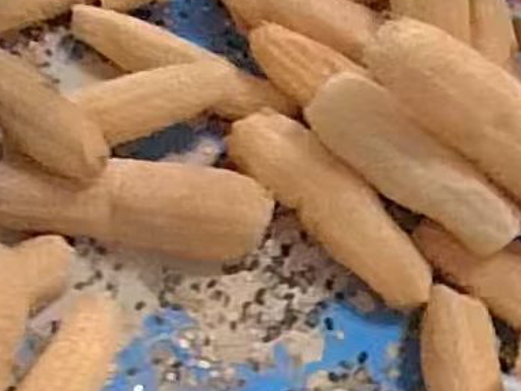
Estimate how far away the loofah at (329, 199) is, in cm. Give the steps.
Endpoints: (237, 120), (427, 300)
Actual size ≈ 24.3 cm
Size in pixels = √((427 - 237)² + (300 - 120)²) = 262 px
Focal length ≈ 770 px
Distance = focal length × actual size / size in pixels = 770 × 24.3 / 262 = 71.4 cm
